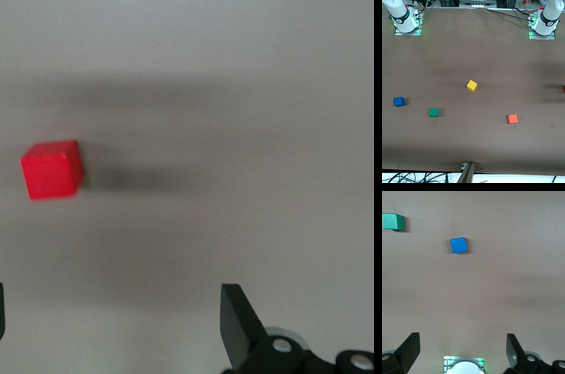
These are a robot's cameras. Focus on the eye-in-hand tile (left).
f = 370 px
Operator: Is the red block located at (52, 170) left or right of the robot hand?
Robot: left
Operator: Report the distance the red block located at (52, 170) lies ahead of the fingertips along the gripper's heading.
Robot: 20.2 cm
